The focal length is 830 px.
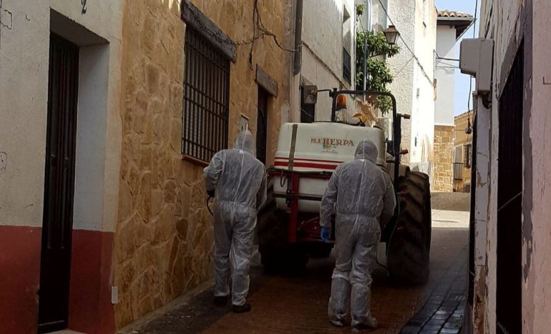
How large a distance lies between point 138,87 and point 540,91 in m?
5.27

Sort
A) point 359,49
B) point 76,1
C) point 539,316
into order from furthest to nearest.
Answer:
point 359,49
point 76,1
point 539,316

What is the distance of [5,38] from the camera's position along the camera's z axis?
202 inches

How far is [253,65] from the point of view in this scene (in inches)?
442

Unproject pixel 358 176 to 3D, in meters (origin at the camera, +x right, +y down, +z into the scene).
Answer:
(0.77, 0.09, 7.69)

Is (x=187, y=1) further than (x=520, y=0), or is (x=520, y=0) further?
(x=187, y=1)

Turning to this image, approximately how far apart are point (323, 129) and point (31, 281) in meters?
4.42

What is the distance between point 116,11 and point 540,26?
4916 millimetres

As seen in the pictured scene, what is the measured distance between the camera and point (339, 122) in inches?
369

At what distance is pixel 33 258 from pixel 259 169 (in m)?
3.14

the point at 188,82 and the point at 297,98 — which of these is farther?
the point at 297,98

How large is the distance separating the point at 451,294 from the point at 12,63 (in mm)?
5730

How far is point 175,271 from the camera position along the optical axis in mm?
8248

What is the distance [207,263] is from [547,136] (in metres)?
7.43

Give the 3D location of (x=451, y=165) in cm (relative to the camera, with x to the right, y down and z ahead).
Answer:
(757, -5, 3583)

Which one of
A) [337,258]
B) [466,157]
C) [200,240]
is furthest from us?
[466,157]

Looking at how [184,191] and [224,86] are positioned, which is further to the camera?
[224,86]

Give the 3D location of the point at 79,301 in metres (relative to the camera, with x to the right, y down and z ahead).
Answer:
(-1.54, 1.06, 6.58)

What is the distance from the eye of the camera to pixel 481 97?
5665 mm

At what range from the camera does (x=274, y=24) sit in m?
12.4

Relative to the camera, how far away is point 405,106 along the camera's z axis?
27.3 m

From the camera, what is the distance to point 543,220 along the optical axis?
2242mm

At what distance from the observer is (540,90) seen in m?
2.34
